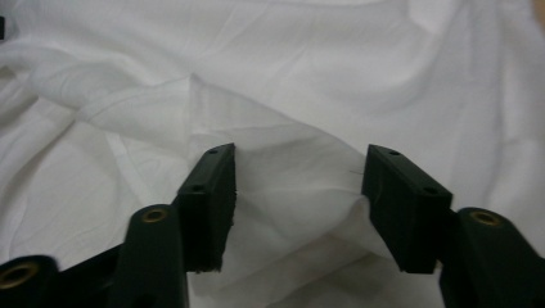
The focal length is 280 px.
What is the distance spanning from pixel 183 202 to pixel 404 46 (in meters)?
0.173

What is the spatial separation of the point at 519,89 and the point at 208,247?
0.209 metres

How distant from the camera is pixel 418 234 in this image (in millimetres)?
69

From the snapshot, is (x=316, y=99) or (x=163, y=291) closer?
(x=163, y=291)

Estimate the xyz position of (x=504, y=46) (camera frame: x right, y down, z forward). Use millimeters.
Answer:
(156, -72, 186)

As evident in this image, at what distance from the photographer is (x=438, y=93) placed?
0.178 m

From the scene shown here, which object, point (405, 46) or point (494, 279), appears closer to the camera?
point (494, 279)

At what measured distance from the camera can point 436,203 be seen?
68 mm

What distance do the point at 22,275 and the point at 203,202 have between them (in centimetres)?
3.7

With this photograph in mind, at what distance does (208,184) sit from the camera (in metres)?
0.073

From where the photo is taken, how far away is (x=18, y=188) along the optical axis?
6.99 inches

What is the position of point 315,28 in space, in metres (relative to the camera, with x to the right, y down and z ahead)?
(0.029, -0.083, 0.184)

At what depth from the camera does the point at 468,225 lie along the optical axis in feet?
0.210

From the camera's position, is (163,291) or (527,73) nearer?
(163,291)

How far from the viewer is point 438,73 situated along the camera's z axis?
0.184 m

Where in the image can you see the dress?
[289,66]

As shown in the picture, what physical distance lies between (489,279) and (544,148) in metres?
0.153

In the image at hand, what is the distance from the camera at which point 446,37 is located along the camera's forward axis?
19.5cm
